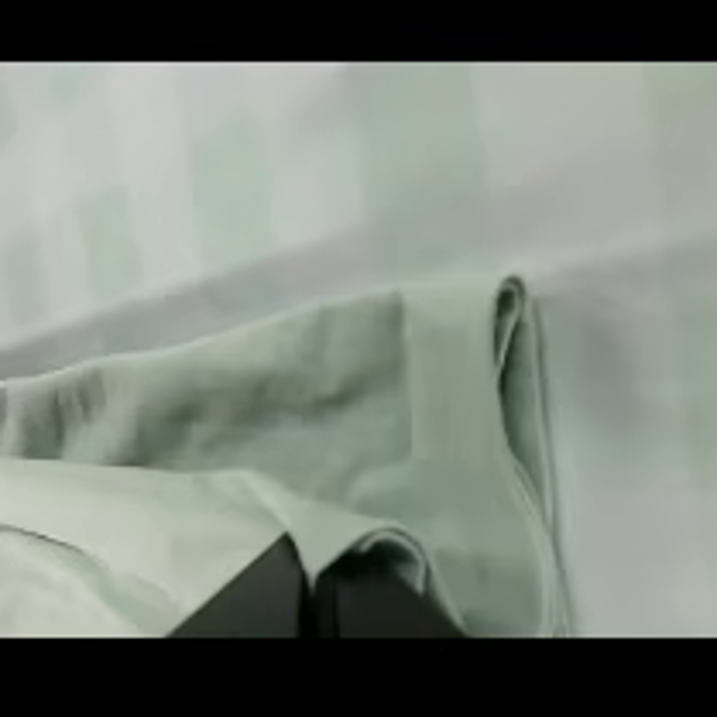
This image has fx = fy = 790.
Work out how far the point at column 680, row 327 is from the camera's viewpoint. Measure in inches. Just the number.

6.8

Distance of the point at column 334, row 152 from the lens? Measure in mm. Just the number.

229

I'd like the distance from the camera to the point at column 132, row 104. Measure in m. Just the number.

0.288

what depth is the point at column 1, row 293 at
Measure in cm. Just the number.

38.3

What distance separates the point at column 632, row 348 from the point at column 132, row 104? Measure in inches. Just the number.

7.9

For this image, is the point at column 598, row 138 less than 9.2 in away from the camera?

yes

